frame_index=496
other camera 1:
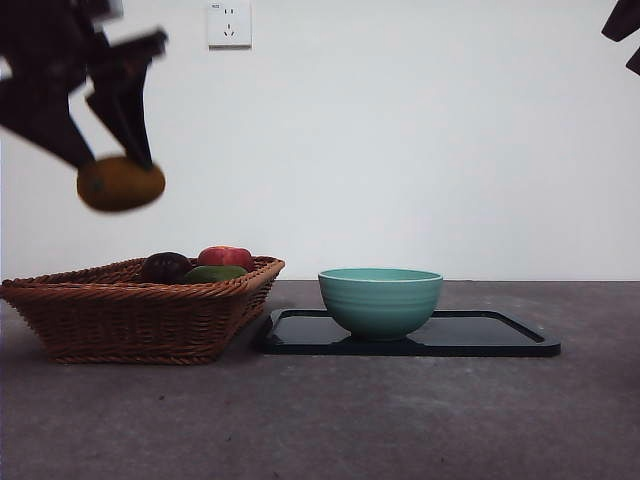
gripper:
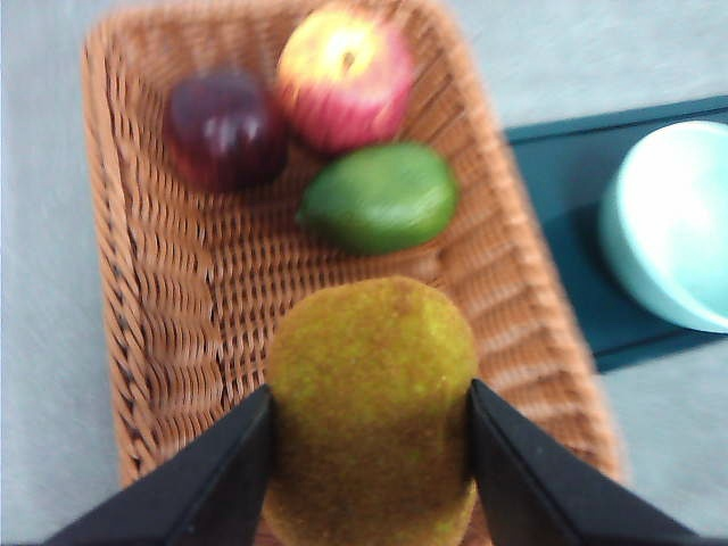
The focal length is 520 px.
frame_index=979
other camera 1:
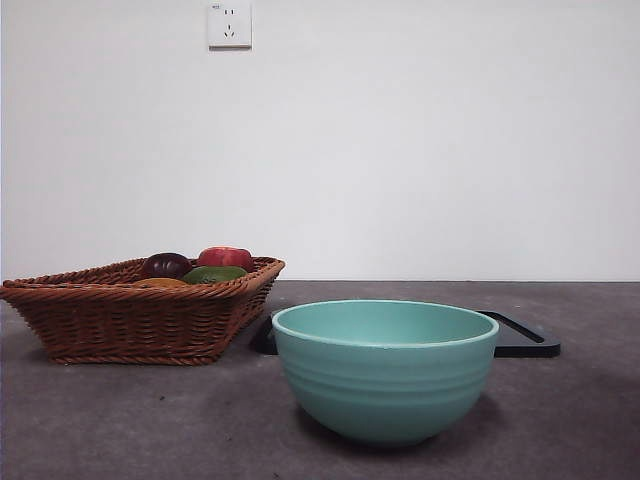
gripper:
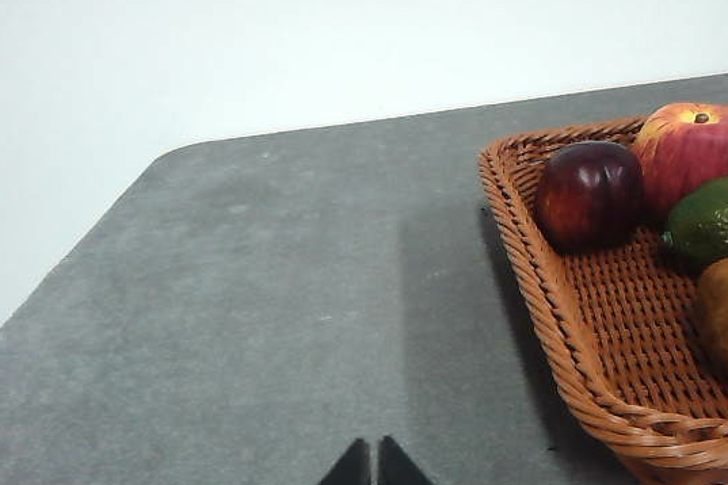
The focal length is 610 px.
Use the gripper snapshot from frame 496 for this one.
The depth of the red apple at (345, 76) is 9.8 inches.
